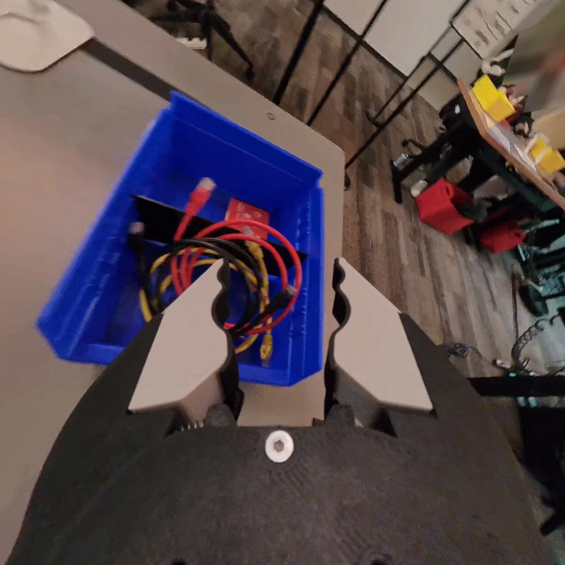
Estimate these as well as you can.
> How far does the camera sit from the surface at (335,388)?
about 2.9 in
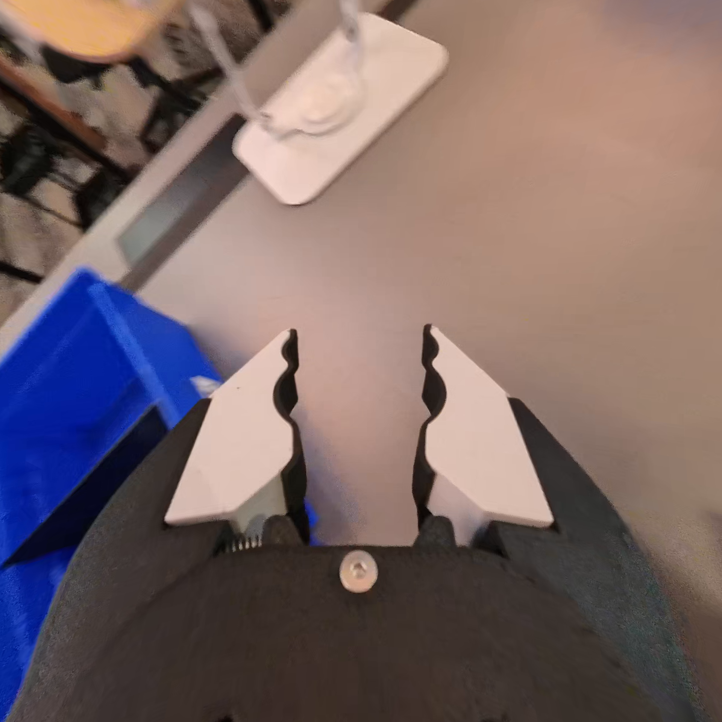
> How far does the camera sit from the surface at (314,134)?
about 13.5 in
